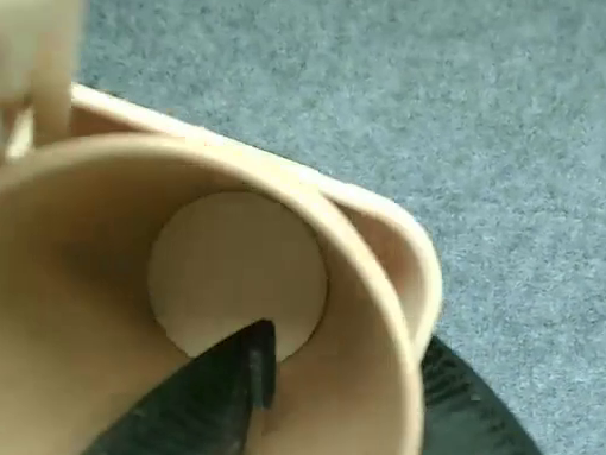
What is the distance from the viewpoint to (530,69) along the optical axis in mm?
244

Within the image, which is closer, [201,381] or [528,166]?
[201,381]

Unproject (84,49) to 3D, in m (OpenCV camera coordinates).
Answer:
(-0.095, -0.078, 0.239)

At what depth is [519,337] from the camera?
0.265 metres

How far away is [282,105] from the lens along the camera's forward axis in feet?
0.811

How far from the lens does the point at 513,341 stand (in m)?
0.265

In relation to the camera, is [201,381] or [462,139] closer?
[201,381]

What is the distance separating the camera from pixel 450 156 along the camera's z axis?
0.821ft

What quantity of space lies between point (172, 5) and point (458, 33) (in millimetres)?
126

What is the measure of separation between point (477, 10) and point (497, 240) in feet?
0.346

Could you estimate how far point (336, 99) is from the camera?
0.247 metres

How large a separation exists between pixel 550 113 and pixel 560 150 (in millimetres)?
18

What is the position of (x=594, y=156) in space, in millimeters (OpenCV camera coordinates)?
(138, -34, 252)

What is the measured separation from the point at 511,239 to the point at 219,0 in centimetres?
17.3

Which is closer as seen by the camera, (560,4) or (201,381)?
(201,381)

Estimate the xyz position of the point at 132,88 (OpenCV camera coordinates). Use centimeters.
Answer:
(-7.6, -6.2, 24.2)

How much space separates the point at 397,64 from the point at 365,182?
54 mm

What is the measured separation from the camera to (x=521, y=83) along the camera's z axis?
24.5 cm

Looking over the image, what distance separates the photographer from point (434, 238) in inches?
10.09

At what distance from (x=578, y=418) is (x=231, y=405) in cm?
24.0

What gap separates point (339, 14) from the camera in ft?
0.779
